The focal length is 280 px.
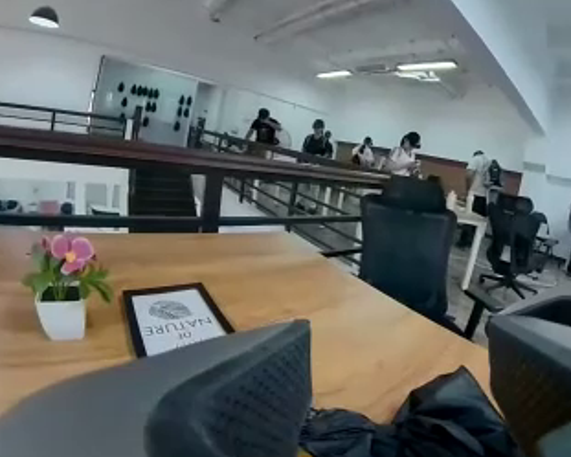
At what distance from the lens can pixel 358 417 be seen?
0.27 meters

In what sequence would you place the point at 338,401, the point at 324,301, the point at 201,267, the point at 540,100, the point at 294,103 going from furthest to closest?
the point at 294,103, the point at 540,100, the point at 201,267, the point at 324,301, the point at 338,401

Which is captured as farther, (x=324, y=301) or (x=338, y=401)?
(x=324, y=301)

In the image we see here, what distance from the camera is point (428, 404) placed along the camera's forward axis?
0.805 feet

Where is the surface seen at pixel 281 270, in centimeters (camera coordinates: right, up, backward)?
(-1.1, -10.5, -72.6)

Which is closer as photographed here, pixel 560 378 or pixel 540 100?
pixel 560 378

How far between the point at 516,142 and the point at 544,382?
15.422ft

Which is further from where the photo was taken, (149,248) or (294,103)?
(294,103)

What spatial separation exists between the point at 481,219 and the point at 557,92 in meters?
2.96

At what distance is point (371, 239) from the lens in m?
1.26

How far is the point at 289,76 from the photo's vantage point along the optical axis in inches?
223.27

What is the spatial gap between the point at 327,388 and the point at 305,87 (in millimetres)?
5729

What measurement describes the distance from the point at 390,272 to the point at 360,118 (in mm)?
4513

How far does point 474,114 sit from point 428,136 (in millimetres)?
899

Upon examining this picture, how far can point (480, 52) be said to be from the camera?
147.4 centimetres

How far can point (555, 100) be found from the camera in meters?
2.48

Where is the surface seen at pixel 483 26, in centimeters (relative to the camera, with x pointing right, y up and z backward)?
(126.0, 142.9, -126.4)

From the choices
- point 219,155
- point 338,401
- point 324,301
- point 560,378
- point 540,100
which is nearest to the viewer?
point 560,378

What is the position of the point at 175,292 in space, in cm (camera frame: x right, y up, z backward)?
(-20.7, -11.9, -55.0)

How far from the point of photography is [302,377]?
0.10m

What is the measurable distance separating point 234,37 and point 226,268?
6.02 meters

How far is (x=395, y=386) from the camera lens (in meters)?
0.37

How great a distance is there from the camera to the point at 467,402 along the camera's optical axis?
0.23m
